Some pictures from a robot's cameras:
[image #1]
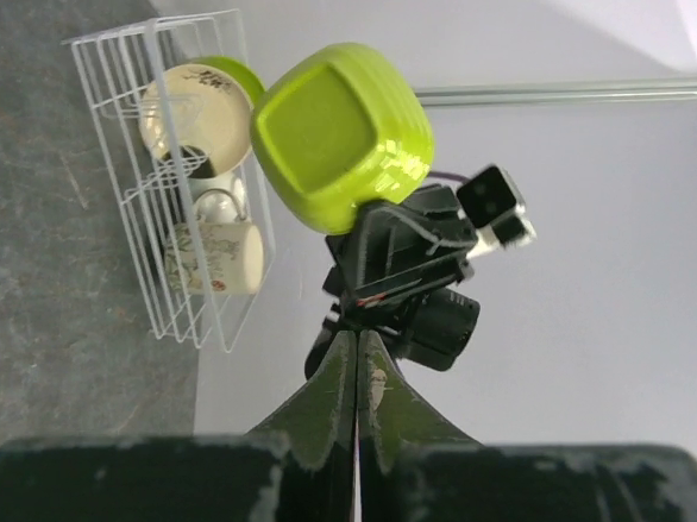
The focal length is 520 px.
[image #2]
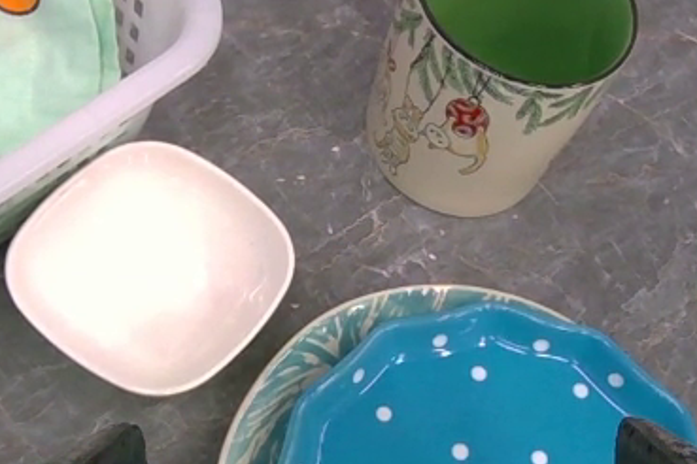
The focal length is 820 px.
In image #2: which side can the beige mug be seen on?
Right

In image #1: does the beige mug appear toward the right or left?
Left

